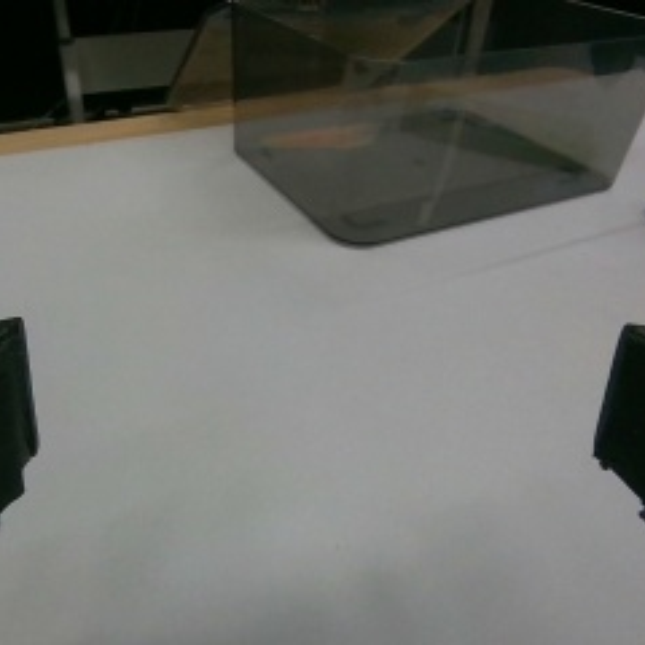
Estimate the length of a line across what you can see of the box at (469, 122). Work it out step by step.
True size ≈ 25.7 cm
Opposite edges: (235, 122), (640, 122)
Size in pixels = 640 − 235 = 405 px
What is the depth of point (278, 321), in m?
0.271
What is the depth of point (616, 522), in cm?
19.4
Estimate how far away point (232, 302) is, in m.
0.282
